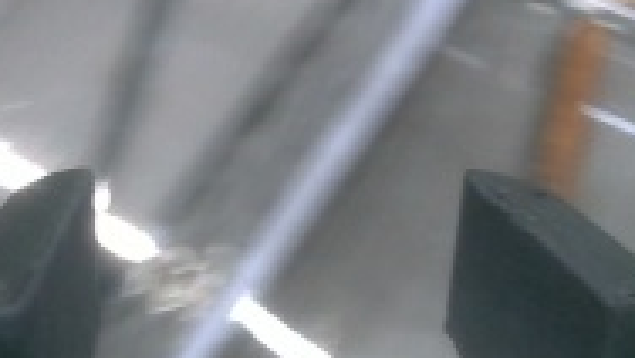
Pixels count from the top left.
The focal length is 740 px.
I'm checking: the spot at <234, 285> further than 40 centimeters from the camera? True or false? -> False
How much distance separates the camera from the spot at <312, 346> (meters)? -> 0.233 meters
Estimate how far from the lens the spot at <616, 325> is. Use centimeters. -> 7.3 centimeters
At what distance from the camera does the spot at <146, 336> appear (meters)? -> 0.232 meters
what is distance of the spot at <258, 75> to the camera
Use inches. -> 11.1 inches
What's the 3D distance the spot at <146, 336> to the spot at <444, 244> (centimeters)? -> 10.2 centimeters
